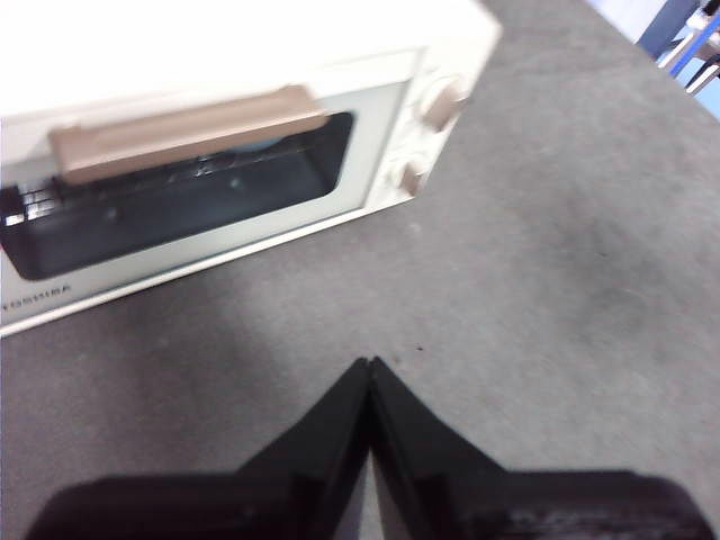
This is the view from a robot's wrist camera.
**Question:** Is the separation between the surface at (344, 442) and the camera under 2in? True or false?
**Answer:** False.

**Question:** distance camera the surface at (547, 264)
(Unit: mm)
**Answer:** 525mm.

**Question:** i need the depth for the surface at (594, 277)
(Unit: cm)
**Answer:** 53.2cm.

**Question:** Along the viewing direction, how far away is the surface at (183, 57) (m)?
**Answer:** 0.254m.

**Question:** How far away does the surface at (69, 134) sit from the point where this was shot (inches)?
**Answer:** 9.3in.

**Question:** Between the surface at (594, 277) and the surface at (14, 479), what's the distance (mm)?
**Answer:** 519mm.

